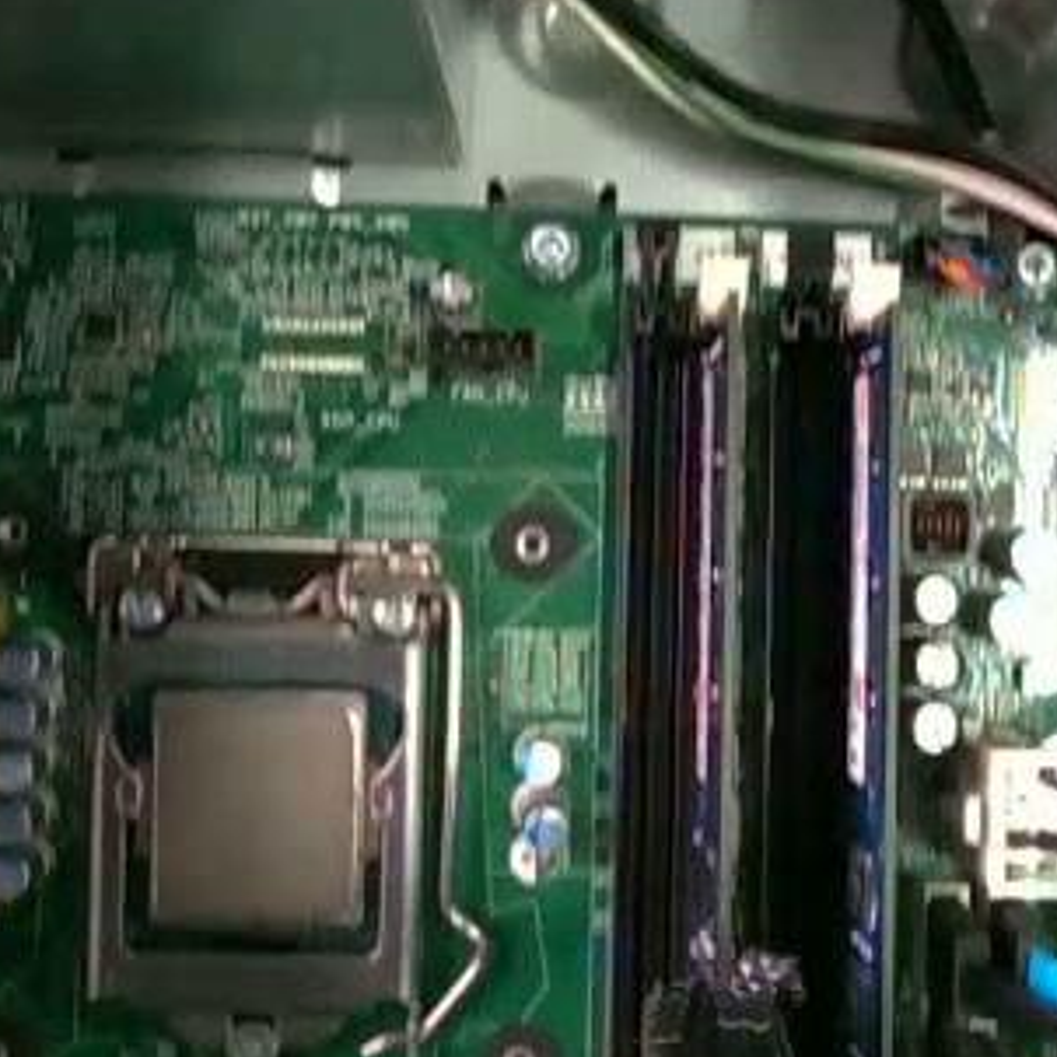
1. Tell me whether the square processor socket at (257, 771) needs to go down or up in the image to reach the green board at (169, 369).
up
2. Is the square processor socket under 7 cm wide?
yes
